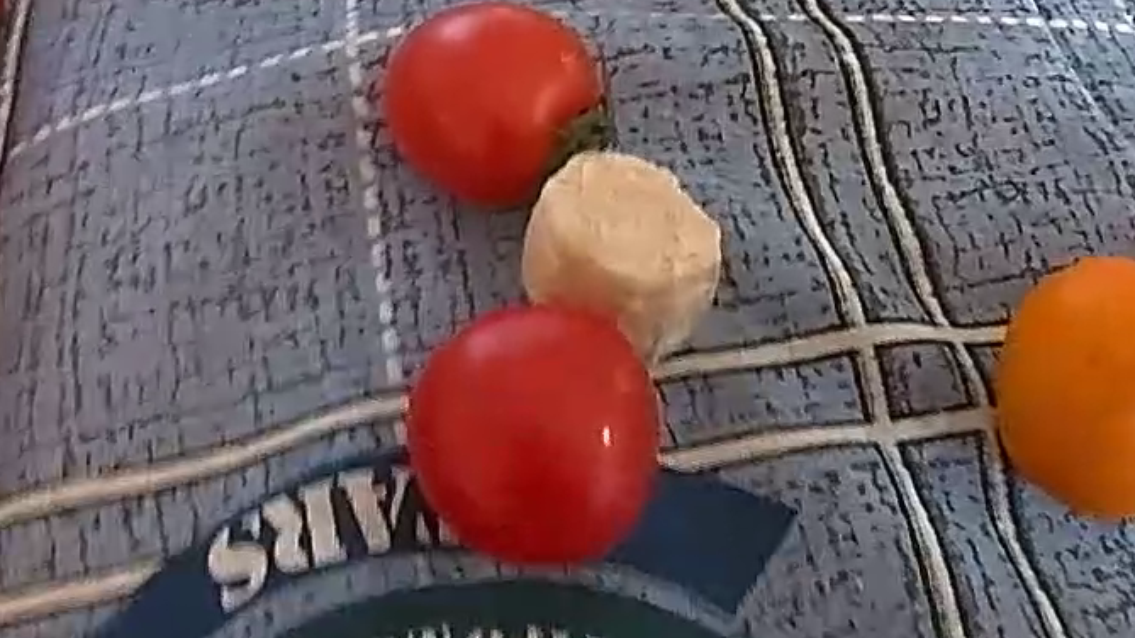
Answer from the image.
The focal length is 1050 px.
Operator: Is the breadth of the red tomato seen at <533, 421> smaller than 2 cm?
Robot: nope
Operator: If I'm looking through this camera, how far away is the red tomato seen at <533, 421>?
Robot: around 12.3 cm
